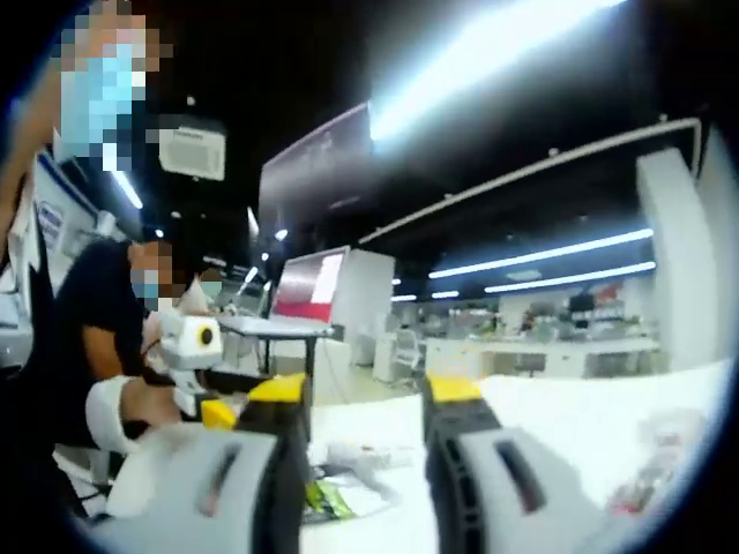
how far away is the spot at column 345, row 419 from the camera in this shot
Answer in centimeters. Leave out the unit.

44.9

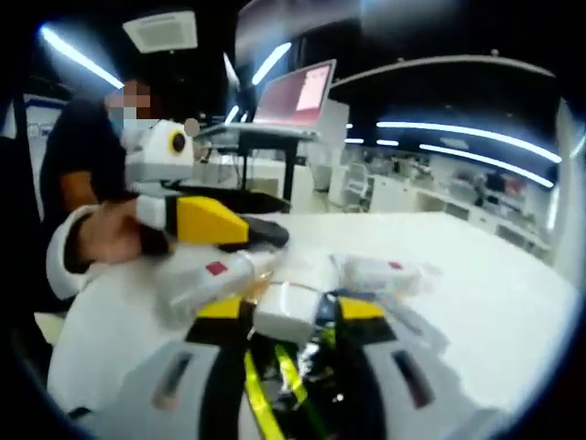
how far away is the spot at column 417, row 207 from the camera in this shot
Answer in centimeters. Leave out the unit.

224.4

